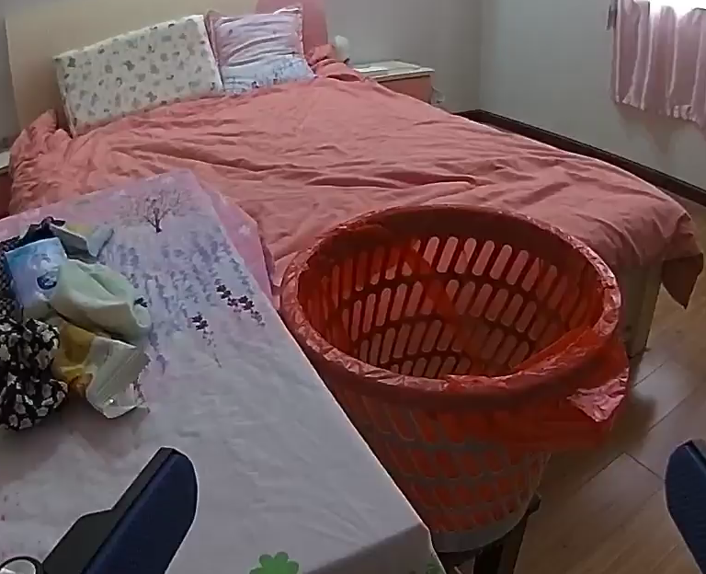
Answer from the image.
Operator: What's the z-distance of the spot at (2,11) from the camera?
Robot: 73.8 inches
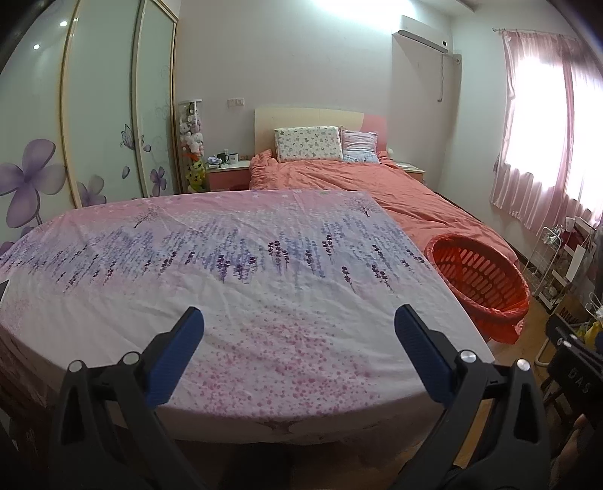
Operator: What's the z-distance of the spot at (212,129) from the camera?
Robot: 82.8 inches
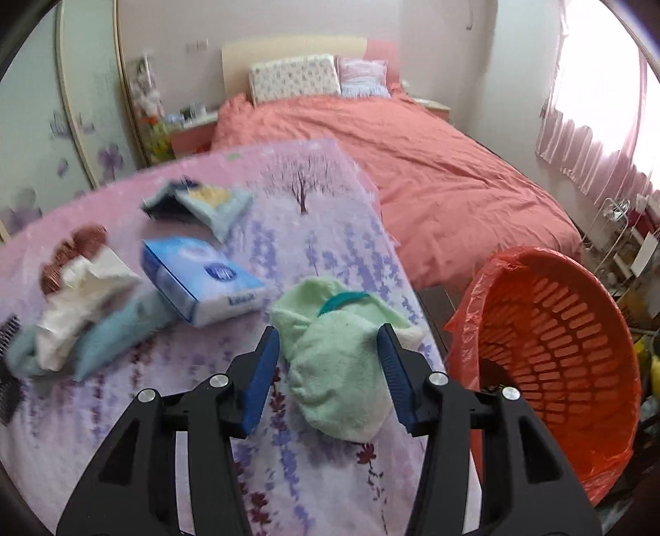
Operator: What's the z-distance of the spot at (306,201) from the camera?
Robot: 9.0 inches
